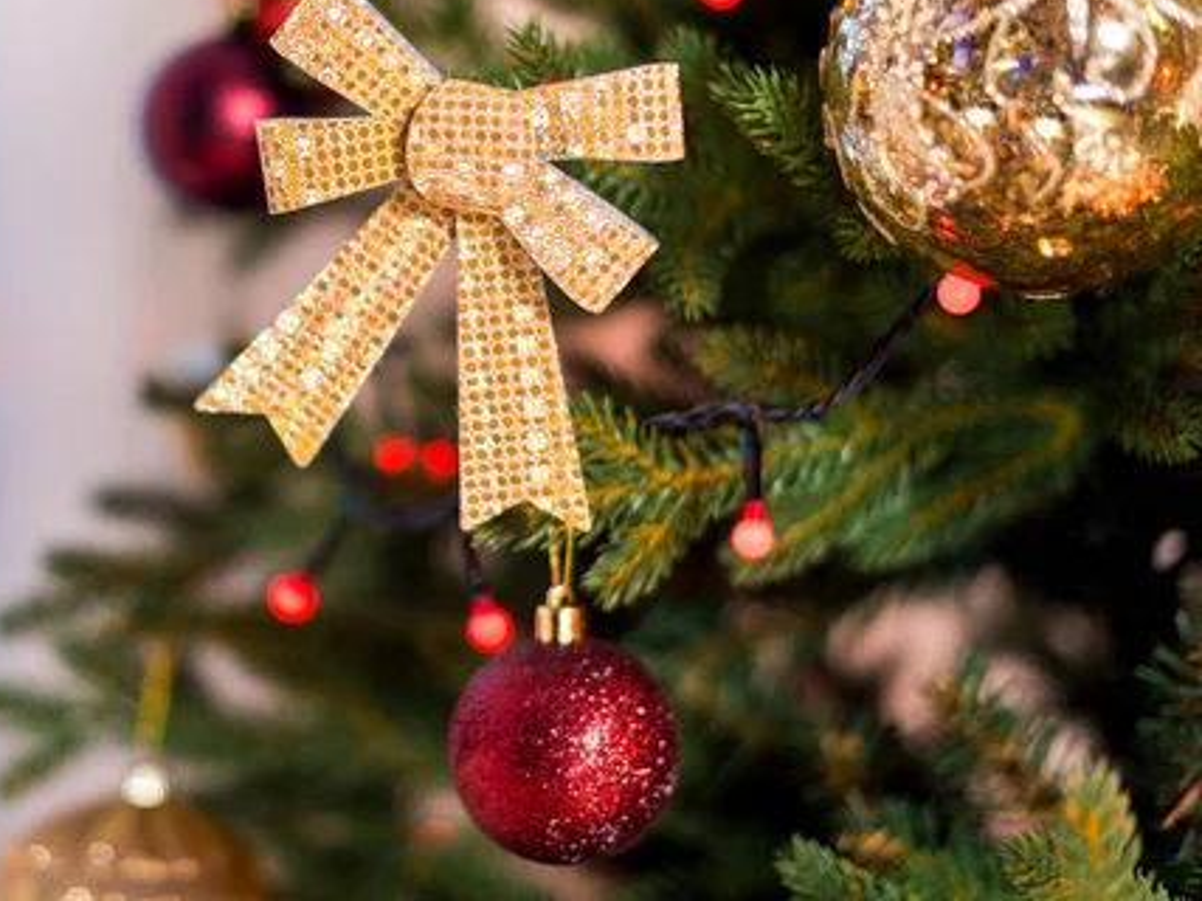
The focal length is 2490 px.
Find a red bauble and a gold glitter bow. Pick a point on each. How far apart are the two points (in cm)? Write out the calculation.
Red bauble: at (564, 750), depth: about 57.3 cm
Gold glitter bow: at (418, 226), depth: about 59.8 cm
Offset in the image plane: about 12.6 cm
Depth offset = 59.8 - 57.3 = 2.5 cm
Straight-line distance = sqrt(offset in the image plane^2 + depth offset^2) = sqrt(12.6^2 + 2.5^2) = 12.8 cm
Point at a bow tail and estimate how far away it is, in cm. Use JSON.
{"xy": [510, 384], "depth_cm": 59.1}
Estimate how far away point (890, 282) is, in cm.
64.5
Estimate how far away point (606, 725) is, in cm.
57.7
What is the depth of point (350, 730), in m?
0.827
